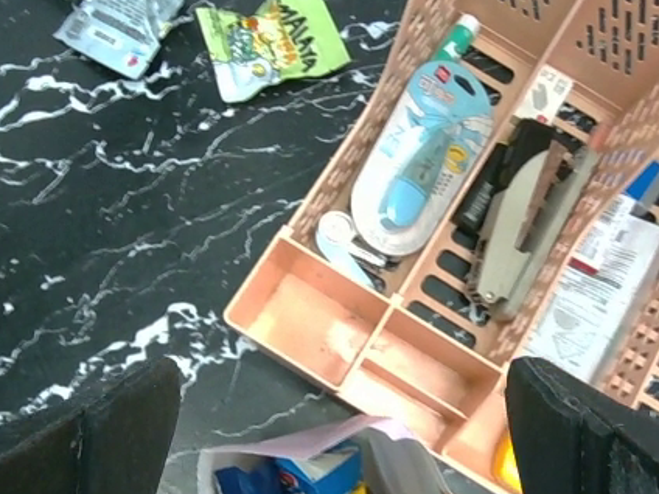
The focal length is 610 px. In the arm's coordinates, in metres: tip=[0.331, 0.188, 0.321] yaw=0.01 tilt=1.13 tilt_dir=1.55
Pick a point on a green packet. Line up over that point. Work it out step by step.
Green packet: pixel (291, 41)
Spot straight below the gripper: (323, 424)
Offset right in the picture ≈ -0.031 m
Offset up in the picture ≈ 0.294 m
Picture right, in the arm's axes = (cos(yaw), sin(yaw)) = (cos(0.01), sin(0.01)) = (1.000, 0.010)
Picture up, in the arm's axes = (-sin(yaw), cos(yaw)) = (-0.010, 1.000)
Move = offset right × picture right + offset up × picture up = -0.031 × (1.000, 0.010) + 0.294 × (-0.010, 1.000) = (-0.034, 0.294) m
Target = tip + move = (0.331, 0.188) + (-0.034, 0.294) = (0.297, 0.482) m
Length of the move = √((-0.034)² + 0.294²) = 0.296 m
Already lined up (within 0.02 m)? 0.296 ≥ 0.02, so no
